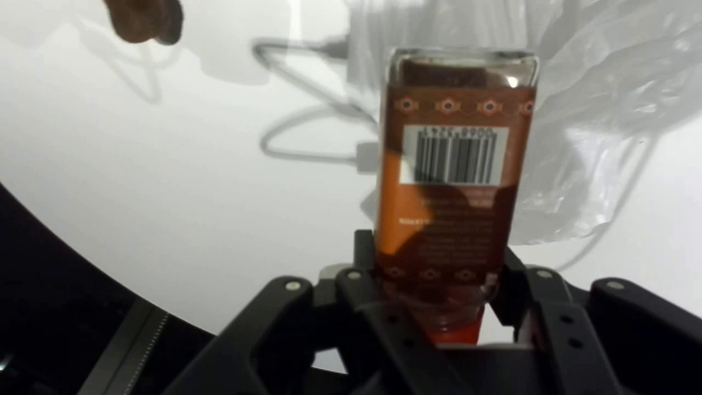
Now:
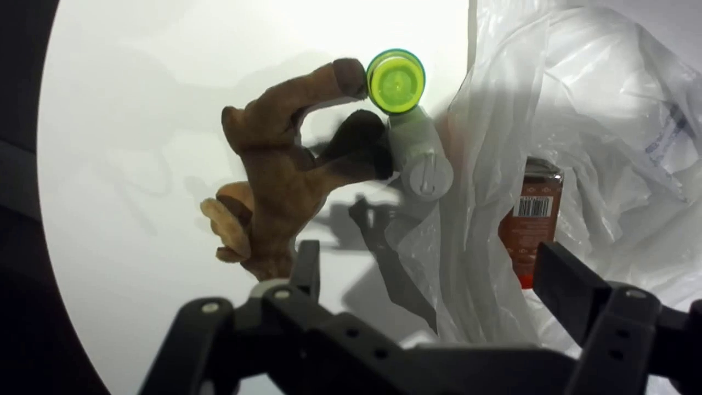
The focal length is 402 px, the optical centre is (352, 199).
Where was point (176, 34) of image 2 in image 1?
out of view
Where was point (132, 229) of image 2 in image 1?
out of view
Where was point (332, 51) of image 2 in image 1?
out of view
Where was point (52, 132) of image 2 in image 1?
out of view
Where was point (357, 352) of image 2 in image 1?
on the gripper
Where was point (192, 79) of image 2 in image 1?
out of view
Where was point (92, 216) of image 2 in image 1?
out of view
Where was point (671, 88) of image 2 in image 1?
out of view
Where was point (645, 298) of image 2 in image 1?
on the gripper
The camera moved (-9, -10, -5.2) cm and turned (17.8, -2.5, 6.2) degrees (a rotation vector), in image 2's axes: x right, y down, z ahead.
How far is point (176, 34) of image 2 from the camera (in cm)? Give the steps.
Match in image 1: out of view, so can't triangulate
Estimated depth ≈ 34.6 cm
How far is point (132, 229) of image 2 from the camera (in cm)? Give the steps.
Match in image 1: out of view, so can't triangulate
Estimated depth ≈ 41.6 cm
